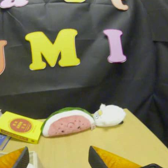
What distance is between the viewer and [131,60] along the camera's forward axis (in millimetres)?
879

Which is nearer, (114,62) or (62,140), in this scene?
(62,140)

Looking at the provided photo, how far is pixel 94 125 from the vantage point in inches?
23.72

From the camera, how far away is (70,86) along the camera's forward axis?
80.0 cm

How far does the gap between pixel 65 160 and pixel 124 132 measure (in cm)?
34.3

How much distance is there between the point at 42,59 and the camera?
2.426ft

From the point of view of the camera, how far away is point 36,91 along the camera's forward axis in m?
0.748

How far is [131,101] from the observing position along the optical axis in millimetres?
944

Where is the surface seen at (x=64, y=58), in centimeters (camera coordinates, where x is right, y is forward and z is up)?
(-12.2, 76.6, 19.3)

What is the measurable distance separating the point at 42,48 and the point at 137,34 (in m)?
0.764

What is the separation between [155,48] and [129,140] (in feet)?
2.958

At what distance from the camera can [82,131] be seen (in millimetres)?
593

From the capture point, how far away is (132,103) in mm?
950

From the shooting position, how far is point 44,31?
27.29 inches

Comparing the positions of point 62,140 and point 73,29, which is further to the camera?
point 73,29

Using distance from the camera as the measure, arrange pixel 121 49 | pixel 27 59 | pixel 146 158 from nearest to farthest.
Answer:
pixel 146 158, pixel 27 59, pixel 121 49

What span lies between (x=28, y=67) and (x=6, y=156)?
28.23 inches

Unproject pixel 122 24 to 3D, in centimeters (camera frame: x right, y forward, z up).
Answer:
(32.4, 79.3, 53.5)

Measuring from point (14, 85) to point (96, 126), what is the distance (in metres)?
0.598

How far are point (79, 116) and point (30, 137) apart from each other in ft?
0.892

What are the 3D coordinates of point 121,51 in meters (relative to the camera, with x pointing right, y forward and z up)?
(0.289, 0.846, 0.283)

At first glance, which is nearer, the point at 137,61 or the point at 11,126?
the point at 11,126

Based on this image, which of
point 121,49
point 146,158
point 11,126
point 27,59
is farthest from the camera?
point 121,49
